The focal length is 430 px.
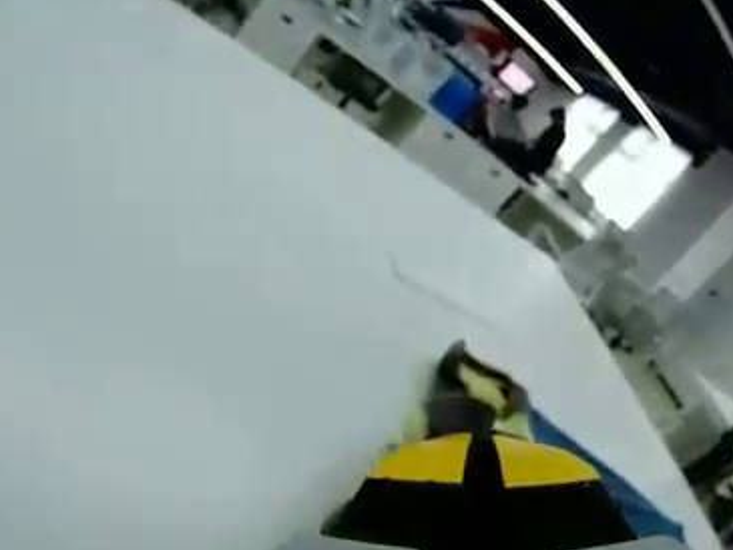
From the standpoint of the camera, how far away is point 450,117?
8.062 ft

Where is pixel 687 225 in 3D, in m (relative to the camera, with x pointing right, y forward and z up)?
(3.261, 3.457, 0.499)

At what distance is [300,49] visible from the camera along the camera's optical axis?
207.6 cm

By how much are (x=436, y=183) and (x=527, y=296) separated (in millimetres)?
405

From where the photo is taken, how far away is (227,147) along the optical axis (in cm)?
58.0

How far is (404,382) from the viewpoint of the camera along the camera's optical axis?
456 millimetres

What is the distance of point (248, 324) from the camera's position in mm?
383

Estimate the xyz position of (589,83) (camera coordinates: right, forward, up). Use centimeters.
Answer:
(307.6, 508.0, 280.7)

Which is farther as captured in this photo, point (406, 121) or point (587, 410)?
point (406, 121)

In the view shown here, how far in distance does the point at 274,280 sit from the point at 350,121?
73.1 cm

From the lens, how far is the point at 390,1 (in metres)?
4.926

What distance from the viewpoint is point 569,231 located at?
2.914m

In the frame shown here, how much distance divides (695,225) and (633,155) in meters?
1.690

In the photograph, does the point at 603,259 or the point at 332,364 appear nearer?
the point at 332,364

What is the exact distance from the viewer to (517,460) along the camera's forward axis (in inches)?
3.53

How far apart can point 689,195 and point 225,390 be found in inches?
193.09

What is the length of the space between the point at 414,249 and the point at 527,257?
602 mm

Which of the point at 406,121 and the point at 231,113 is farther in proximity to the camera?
the point at 406,121

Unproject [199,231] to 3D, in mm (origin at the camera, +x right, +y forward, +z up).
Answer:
(-179, 426, 42)

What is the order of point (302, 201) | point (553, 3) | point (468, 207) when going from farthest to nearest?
1. point (553, 3)
2. point (468, 207)
3. point (302, 201)

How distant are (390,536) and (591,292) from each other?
2798mm

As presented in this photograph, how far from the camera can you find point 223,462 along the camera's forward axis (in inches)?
10.58

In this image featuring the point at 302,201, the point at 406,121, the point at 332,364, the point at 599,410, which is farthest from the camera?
the point at 406,121
